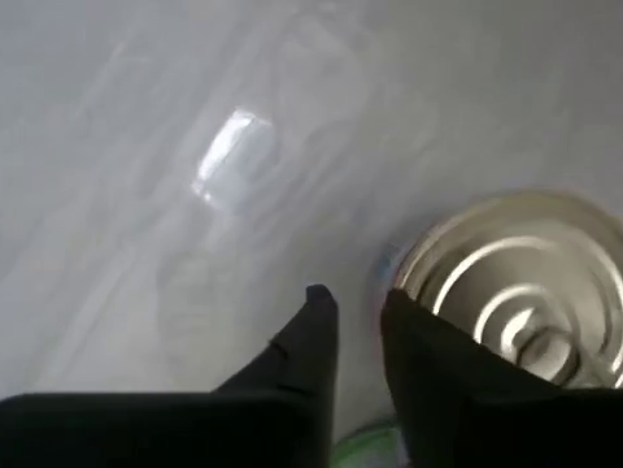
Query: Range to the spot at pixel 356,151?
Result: The depth is 15.9 centimeters.
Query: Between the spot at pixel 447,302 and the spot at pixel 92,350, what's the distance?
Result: I get 12.9 centimeters.
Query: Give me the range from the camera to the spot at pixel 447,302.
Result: 14.5 centimeters.
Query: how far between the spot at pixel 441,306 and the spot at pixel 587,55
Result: roughly 11.7 centimeters
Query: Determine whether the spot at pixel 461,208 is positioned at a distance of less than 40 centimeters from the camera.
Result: Yes
